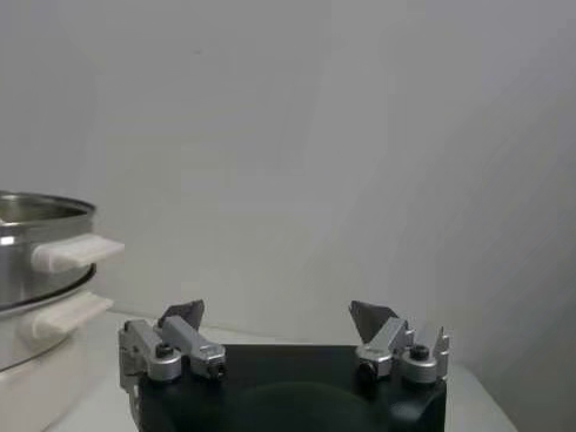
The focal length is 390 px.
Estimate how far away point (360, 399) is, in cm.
13.1
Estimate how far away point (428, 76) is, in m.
0.57
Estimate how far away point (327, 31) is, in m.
0.59
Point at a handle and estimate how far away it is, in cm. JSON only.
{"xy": [69, 254], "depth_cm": 33.9}
